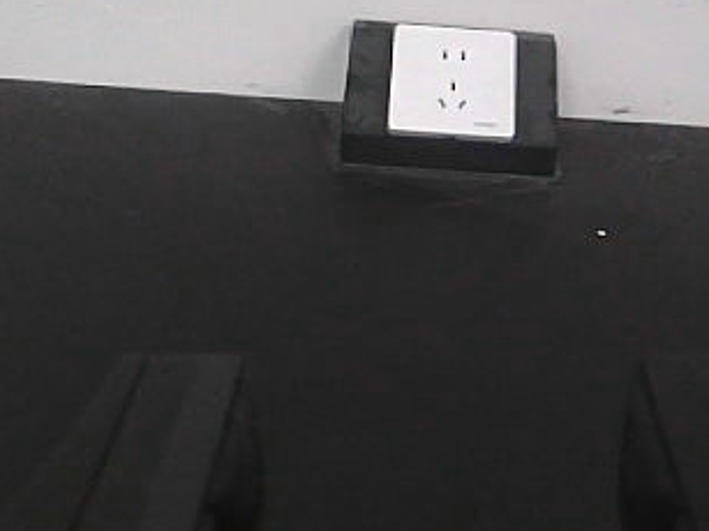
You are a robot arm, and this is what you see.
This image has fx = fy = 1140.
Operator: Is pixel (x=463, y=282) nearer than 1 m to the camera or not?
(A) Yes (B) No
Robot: (A) Yes
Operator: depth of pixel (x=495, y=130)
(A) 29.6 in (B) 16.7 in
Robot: (A) 29.6 in
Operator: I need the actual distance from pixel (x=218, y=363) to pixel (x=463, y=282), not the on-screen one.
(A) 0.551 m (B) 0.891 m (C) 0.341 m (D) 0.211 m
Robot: (A) 0.551 m
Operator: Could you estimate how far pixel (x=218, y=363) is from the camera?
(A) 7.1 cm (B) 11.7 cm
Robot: (B) 11.7 cm
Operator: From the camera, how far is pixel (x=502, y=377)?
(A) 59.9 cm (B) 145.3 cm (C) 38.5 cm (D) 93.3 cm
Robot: (A) 59.9 cm
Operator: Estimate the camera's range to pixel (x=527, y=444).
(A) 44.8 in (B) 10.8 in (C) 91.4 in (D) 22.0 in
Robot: (D) 22.0 in
